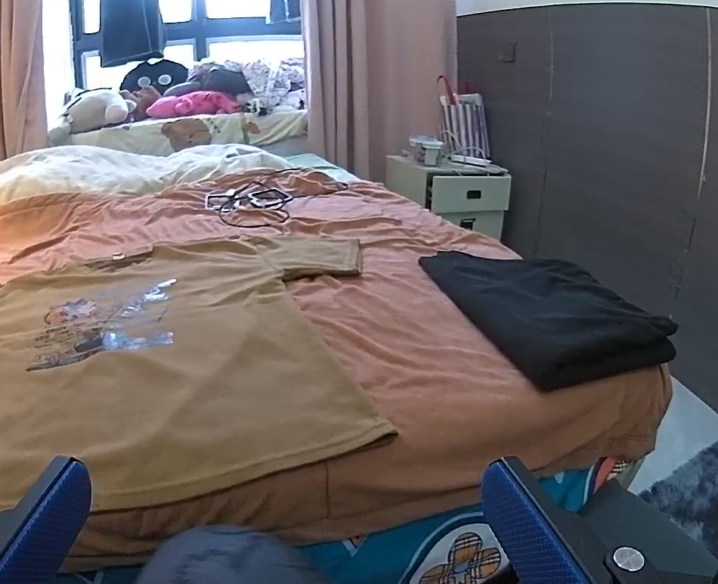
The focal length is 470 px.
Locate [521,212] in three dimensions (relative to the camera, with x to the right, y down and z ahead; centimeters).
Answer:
(67.1, -33.1, 191.6)

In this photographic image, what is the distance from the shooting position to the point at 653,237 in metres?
1.34

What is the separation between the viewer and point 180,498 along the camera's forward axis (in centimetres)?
36.5

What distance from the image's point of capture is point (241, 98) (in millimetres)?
2031

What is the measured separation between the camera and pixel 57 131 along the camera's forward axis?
1659 mm

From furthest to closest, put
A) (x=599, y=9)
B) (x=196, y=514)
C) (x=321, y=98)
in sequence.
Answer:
(x=321, y=98) → (x=599, y=9) → (x=196, y=514)

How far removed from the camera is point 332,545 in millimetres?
425

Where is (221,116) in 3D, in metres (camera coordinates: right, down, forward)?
(-0.565, -0.763, 1.937)

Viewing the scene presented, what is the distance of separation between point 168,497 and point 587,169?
1.66m

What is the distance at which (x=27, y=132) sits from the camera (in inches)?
60.95

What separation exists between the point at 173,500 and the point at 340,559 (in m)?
0.18

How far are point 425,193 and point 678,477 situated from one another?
134.7cm

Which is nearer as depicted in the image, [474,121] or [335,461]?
[335,461]

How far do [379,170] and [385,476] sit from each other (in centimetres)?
181.4

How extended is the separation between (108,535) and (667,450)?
3.611 ft

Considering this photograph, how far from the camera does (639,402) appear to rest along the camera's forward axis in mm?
541

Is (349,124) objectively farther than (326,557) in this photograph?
Yes

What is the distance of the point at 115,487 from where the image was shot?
1.167 ft

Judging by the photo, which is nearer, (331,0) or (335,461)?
(335,461)

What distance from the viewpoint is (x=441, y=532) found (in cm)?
46.8

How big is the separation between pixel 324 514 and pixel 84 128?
1931mm

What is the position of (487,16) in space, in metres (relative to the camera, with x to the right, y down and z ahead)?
(0.596, -1.198, 1.834)

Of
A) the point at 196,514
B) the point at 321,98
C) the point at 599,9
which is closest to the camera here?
the point at 196,514
